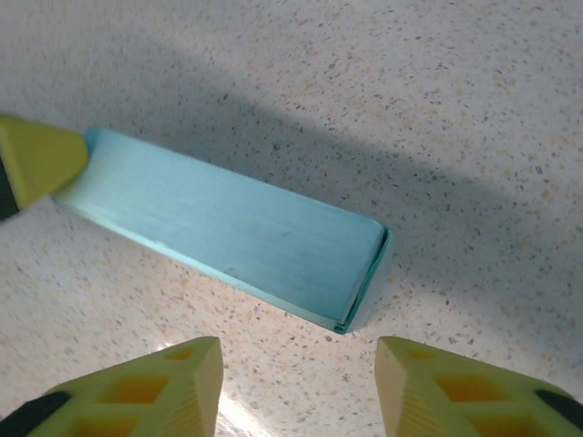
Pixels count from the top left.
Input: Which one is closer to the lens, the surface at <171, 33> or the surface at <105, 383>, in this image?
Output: Should be the surface at <105, 383>.
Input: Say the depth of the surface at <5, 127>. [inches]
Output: Estimated at 5.0 inches.
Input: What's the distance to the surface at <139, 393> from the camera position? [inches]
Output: Maybe 2.8 inches.
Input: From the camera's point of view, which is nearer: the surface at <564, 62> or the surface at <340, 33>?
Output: Looks like the surface at <564, 62>.
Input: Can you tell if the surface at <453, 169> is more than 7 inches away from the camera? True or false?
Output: True
